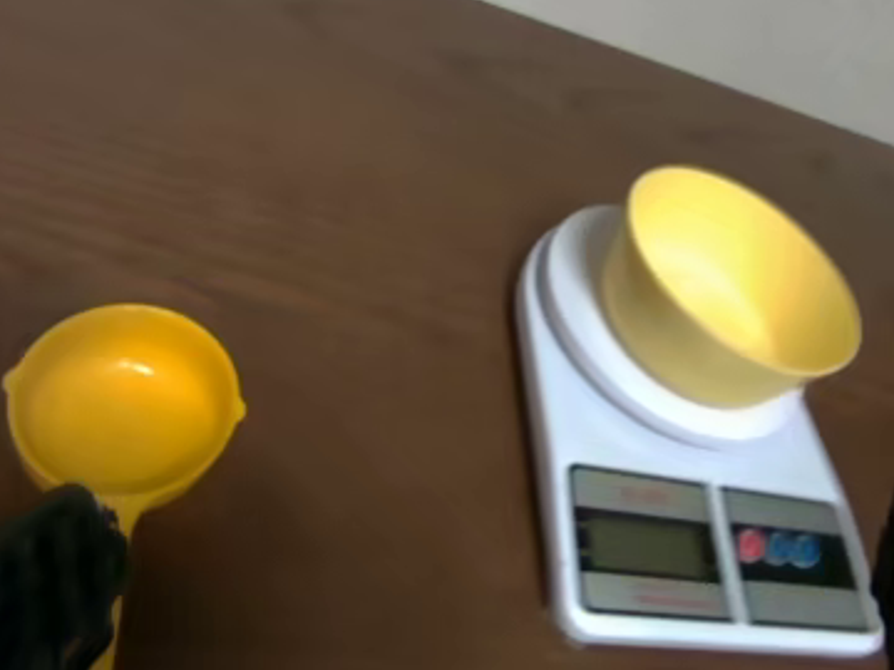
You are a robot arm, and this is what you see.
Splitting the image down the middle, would the left piece hold more or less of the pale yellow bowl located at (726, 294) than the right piece? Return JSON.
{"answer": "less"}

Poking the white scale located at (704, 542) so it moves away from the image's vertical centre line: left or right side? Return JSON.
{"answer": "left"}

